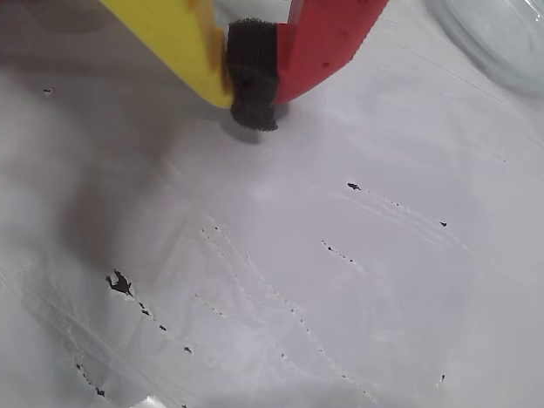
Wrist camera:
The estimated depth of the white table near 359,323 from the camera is 8.7 cm.
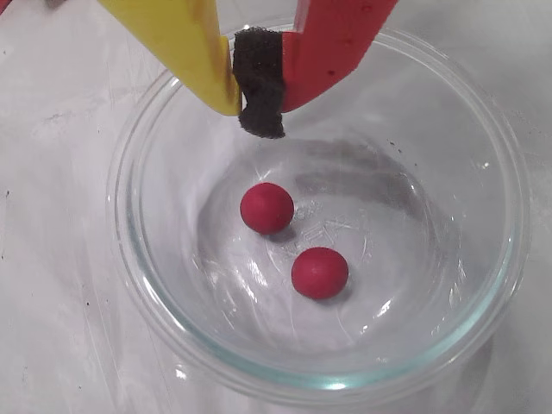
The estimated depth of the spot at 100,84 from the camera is 17.0 cm.
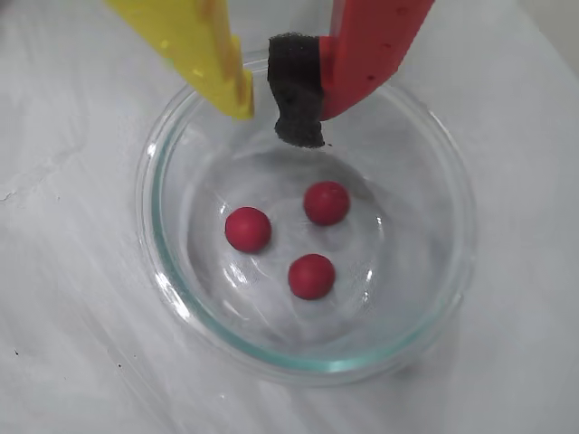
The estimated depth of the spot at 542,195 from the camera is 13.4 cm.
